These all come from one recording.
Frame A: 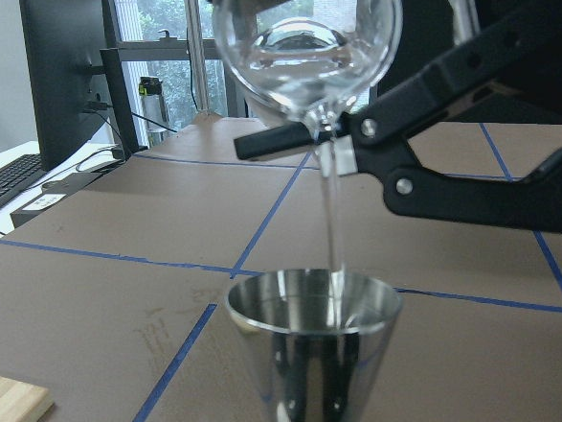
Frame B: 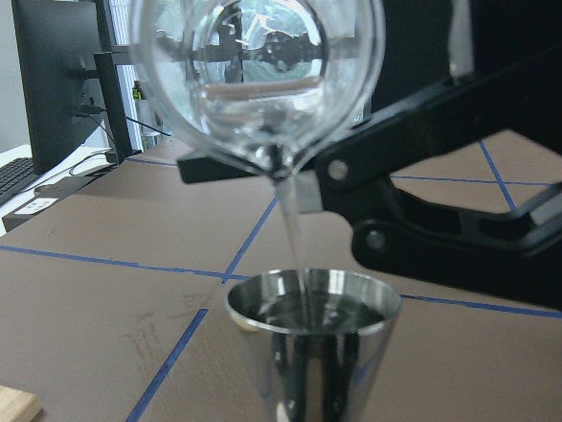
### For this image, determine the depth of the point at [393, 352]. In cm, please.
44.9 centimetres

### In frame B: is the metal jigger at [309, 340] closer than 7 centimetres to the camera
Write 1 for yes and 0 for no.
0

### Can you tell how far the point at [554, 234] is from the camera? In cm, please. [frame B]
10.9 centimetres

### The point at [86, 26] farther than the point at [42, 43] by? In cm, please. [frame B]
24.0 centimetres

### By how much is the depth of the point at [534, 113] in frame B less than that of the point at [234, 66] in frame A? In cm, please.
4.9 centimetres

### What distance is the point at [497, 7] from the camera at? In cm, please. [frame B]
9.7 centimetres

